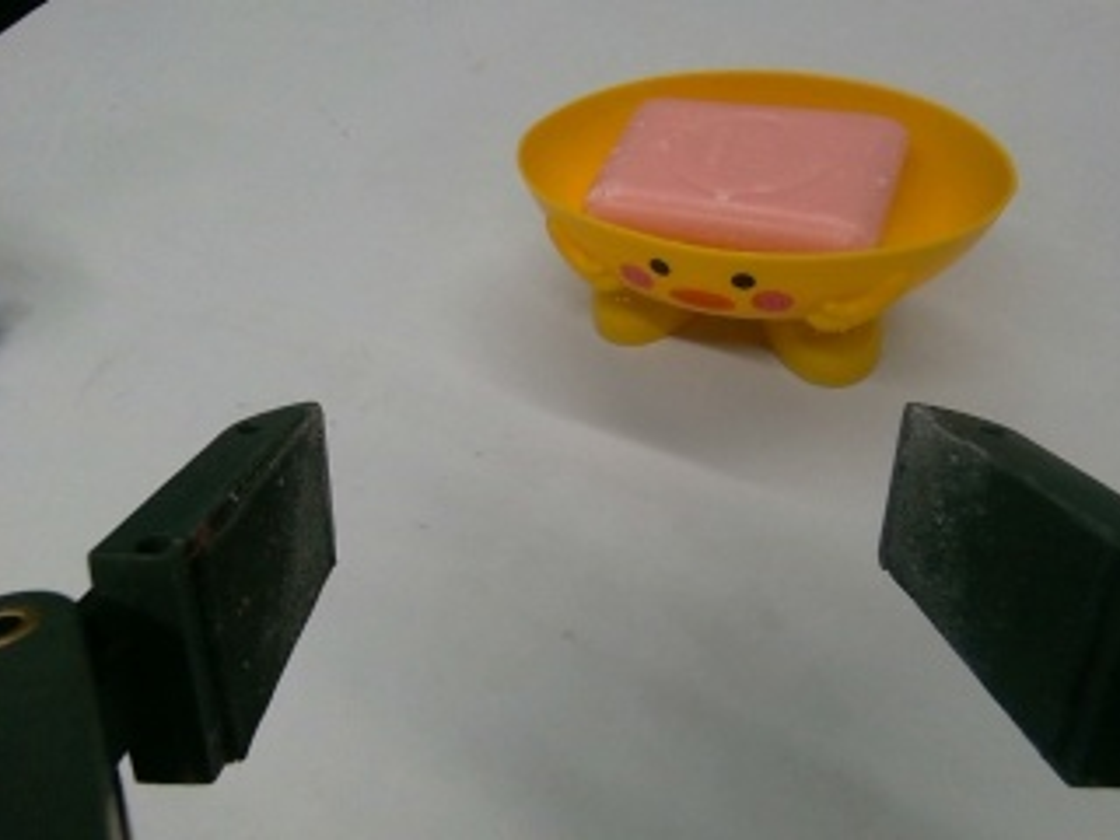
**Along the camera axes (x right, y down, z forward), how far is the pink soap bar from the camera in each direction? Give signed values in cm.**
(4.8, -6.2, 19.5)

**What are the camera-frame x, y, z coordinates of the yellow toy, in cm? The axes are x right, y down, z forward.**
(6.6, -3.0, 18.3)

